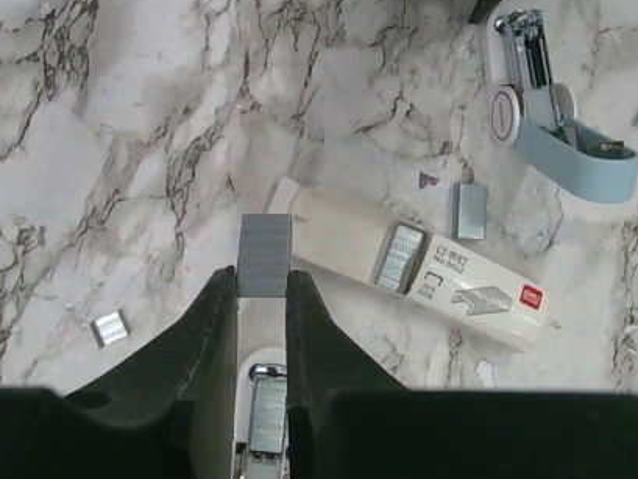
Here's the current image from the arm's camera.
Operator: how far away is the surface at [562, 328] from the surface at [131, 131]
Answer in a sentence.
Robot: The surface at [131, 131] and the surface at [562, 328] are 20.6 centimetres apart.
Operator: From the viewpoint of this shot, is the surface at [567, 227] under 16 centimetres away?
Robot: nope
Operator: what is distance of the surface at [173, 16] to the camera
Answer in a sentence.
Robot: The distance between the lens and the surface at [173, 16] is 26.0 centimetres.
Operator: Calculate the distance from the surface at [173, 16] to the surface at [476, 245]. Answer in a sentence.
Robot: A straight line from the surface at [173, 16] to the surface at [476, 245] would be 16.6 centimetres long.
Operator: I'd like the distance from the camera to the surface at [476, 245]. Tell me briefly.
Robot: The depth of the surface at [476, 245] is 27.2 centimetres.
Operator: How far away does the surface at [460, 258] sit from the point where this was shot? Answer in a sentence.
Robot: The distance from the camera to the surface at [460, 258] is 25.1 centimetres.
